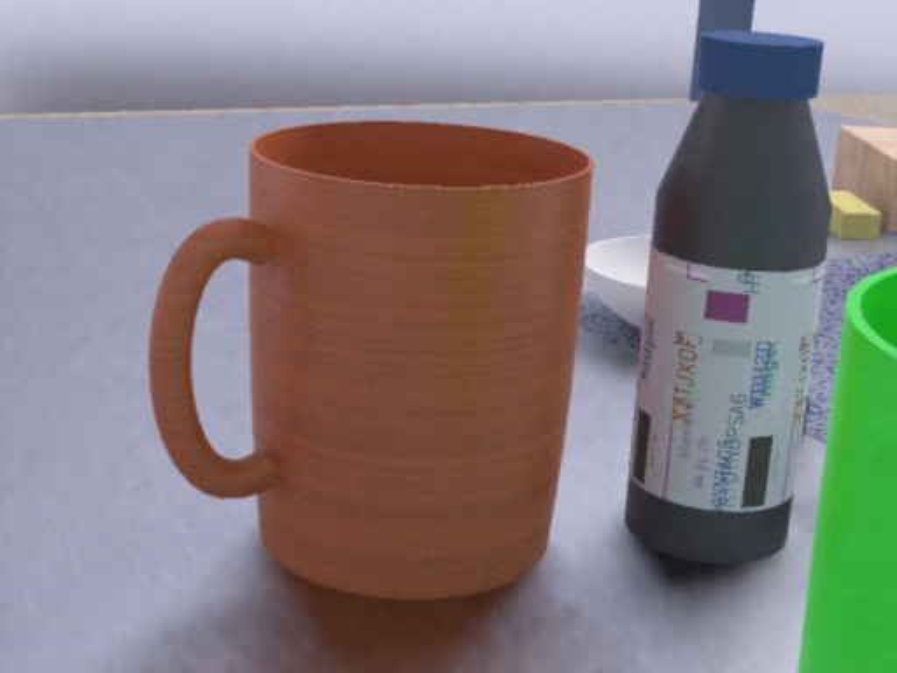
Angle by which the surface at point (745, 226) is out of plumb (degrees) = 0
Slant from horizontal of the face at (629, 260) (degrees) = 57
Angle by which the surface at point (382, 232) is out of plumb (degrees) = 0
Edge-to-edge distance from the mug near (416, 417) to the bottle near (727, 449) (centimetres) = 1.9
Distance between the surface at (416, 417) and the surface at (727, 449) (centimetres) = 8.7
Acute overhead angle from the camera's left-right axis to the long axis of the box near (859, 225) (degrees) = 86
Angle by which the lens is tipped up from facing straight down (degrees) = 72
